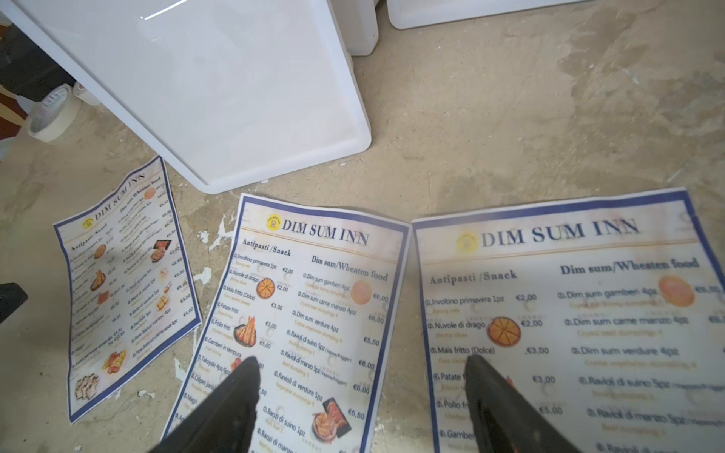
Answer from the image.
To approach the menu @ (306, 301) from the side facing the menus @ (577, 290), do I come in from the left or right, in the camera view?
right
Should the camera pan right to bring the menus to the centre of the shot?
yes
